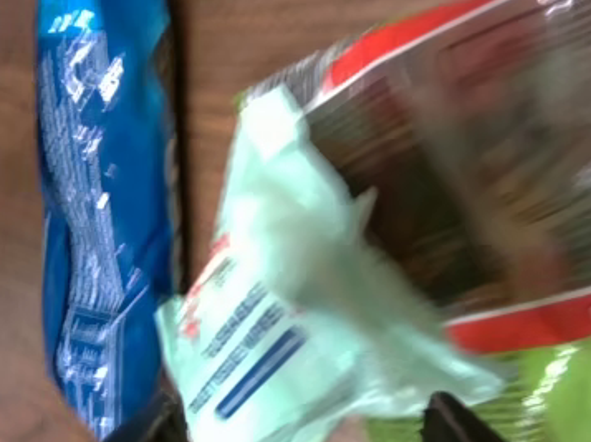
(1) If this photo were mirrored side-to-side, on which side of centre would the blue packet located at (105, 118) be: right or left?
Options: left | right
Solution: right
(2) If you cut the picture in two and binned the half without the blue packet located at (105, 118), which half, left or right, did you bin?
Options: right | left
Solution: right
